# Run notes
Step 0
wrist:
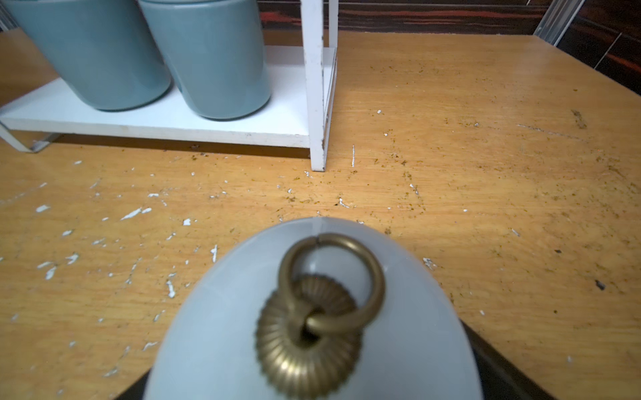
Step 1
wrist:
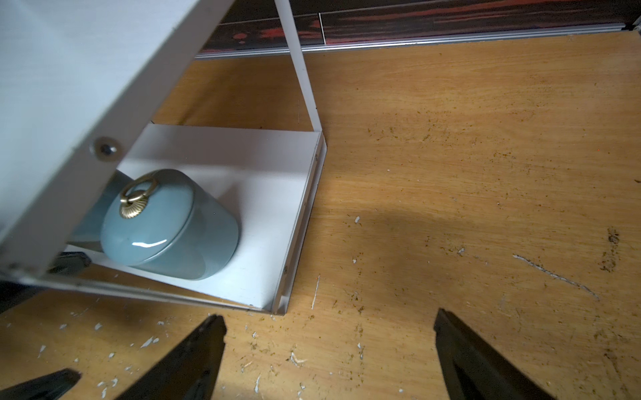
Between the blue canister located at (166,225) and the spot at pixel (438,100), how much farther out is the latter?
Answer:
15.4cm
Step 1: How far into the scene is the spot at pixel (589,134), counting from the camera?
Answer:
25.6cm
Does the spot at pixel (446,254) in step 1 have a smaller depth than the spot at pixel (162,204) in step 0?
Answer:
nope
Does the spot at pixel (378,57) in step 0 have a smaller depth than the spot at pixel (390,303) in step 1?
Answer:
nope
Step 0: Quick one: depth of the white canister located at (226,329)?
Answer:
5.4cm
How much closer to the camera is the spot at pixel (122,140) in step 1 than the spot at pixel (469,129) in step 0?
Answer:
17.7cm
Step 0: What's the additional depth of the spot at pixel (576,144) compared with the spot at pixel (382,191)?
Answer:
4.3cm
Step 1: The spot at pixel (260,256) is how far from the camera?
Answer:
22.4cm
